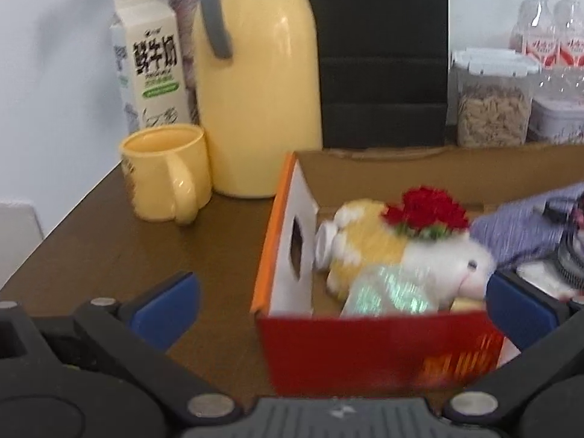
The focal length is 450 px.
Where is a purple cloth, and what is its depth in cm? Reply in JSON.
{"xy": [516, 232], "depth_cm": 33.0}
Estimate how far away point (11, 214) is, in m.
0.821
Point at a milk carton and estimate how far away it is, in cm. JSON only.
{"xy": [147, 53], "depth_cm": 51.4}
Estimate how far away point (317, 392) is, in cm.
24.6
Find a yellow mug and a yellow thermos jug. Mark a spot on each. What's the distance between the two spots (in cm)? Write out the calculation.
Yellow mug: pixel (164, 159), depth ≈ 42.1 cm
Yellow thermos jug: pixel (255, 34), depth ≈ 43.0 cm
Gap in the image plane ≈ 15.3 cm
Depth gap = 43.0 − 42.1 = 0.9 cm
Straight-line distance = √(gap in the image plane² + depth gap²) = √(15.3² + 0.9²) = 15.3 cm
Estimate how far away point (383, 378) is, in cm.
24.0
